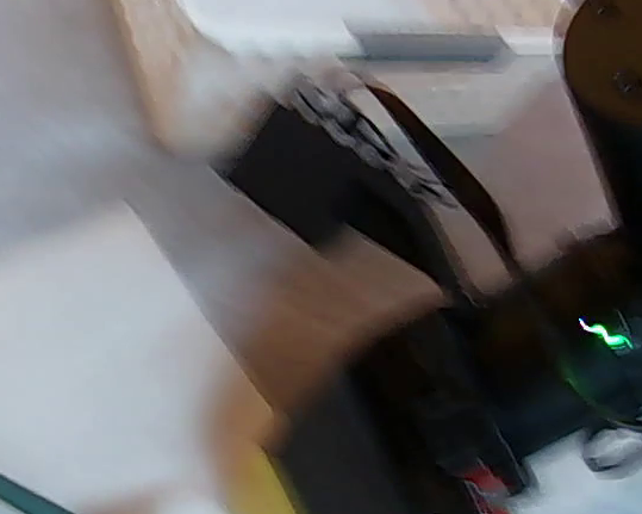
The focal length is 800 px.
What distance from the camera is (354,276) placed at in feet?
1.130

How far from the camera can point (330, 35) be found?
29.2 centimetres

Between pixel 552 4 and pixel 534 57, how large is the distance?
5.4 cm

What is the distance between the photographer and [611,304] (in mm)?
209

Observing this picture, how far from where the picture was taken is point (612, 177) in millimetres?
177

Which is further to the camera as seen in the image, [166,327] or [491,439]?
[166,327]

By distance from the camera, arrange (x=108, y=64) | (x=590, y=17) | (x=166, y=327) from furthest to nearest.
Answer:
(x=108, y=64)
(x=166, y=327)
(x=590, y=17)

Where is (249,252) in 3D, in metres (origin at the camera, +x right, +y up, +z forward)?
(-0.029, 0.002, 0.331)

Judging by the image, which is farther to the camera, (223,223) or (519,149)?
(519,149)

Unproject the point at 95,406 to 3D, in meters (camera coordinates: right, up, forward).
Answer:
(-0.078, -0.053, 0.272)

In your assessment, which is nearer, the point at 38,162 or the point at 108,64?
the point at 38,162

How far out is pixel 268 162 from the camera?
0.246 m

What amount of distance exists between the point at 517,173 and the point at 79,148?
228 millimetres

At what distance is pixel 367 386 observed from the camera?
0.766 ft

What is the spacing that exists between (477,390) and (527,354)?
0.087ft

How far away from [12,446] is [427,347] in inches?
5.71

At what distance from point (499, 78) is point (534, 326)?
0.598 feet

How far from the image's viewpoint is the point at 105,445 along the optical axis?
266 mm

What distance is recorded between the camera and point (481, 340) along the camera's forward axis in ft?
0.738

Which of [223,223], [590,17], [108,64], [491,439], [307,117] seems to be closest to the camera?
[590,17]

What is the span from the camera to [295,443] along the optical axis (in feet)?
0.773

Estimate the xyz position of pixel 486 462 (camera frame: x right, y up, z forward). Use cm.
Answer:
(4.4, -5.4, 20.2)

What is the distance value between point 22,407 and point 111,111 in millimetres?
143
